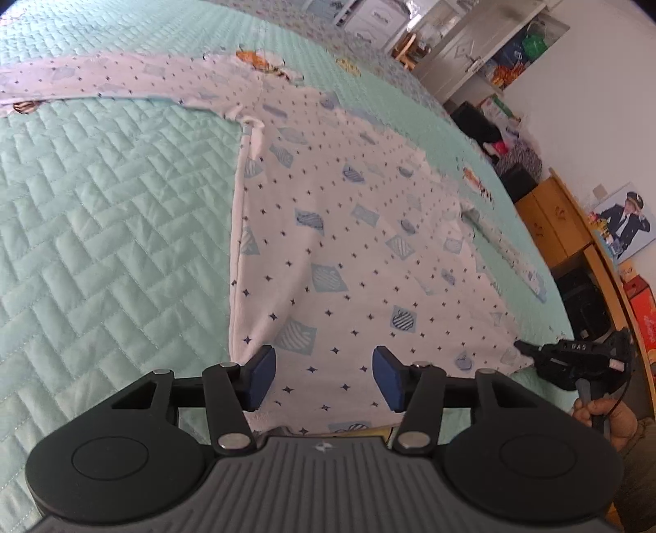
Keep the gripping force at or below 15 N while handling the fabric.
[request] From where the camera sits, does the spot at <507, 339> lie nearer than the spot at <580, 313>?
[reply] yes
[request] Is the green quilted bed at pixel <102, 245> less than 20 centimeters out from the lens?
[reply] yes
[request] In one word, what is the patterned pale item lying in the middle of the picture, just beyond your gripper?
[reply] Shirt
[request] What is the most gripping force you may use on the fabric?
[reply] 15 N
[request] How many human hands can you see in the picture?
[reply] There is one human hand visible.
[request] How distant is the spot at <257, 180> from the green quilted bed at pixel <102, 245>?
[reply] roughly 13.3 centimeters
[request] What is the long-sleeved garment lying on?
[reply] A mint green quilted cover
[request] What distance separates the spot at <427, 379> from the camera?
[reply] roughly 9.1 centimeters
